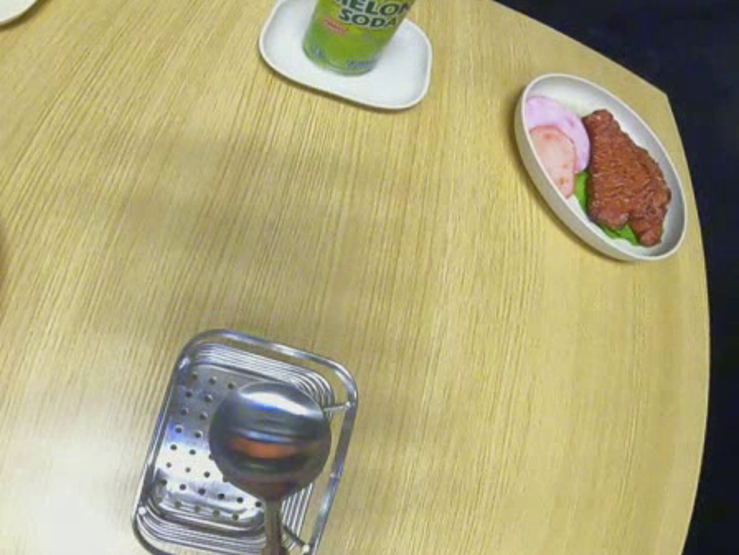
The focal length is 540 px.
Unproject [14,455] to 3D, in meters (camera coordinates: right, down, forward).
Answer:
(-0.188, 0.105, 0.229)

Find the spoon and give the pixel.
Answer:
(269, 443)

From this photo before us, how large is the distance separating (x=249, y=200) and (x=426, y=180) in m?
0.129

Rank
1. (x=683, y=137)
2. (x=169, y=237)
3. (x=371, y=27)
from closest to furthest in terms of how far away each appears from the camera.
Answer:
(x=169, y=237), (x=371, y=27), (x=683, y=137)

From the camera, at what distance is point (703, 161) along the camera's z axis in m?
0.640

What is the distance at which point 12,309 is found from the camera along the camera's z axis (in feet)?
0.837

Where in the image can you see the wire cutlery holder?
(198,481)

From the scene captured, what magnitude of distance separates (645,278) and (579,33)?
1.288 feet

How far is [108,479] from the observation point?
0.244 metres

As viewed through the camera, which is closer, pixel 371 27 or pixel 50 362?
pixel 50 362

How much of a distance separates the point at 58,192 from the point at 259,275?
0.456 feet

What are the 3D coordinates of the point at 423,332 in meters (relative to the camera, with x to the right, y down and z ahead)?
(0.034, 0.039, 0.340)

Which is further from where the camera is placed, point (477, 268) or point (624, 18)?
point (624, 18)

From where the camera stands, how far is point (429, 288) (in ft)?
1.156

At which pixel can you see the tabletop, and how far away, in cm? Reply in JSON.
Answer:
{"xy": [132, 225], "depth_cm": 29.7}

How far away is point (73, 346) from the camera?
0.859ft

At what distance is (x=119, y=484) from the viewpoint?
0.806ft

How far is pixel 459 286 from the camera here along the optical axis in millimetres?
361

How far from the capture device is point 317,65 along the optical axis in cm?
37.8

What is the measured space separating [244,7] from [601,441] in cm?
48.0
